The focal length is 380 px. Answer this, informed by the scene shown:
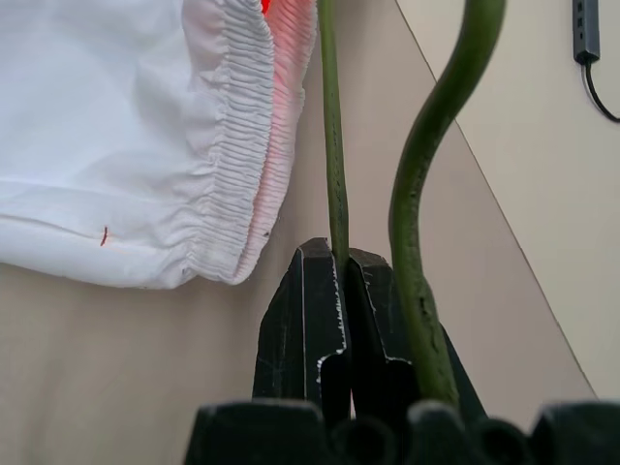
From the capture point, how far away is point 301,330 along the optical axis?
0.061 m

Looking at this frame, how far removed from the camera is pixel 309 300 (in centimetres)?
6.6

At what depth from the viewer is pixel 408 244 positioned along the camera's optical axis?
0.200 ft

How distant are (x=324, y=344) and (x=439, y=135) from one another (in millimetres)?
36

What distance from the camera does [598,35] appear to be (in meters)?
0.334

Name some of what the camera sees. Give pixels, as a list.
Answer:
- wire hanger [332,125]

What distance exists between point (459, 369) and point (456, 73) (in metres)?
0.045

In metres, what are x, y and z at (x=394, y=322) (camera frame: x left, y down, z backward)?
(-0.015, 0.015, -0.062)

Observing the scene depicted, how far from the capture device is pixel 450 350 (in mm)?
61

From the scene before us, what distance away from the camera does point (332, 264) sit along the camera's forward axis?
75 millimetres

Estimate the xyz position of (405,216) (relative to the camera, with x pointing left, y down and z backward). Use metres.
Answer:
(-0.016, -0.002, -0.060)

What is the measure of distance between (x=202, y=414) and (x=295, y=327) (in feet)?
0.065

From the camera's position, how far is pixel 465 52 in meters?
0.054

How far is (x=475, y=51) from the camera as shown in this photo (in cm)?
5.4
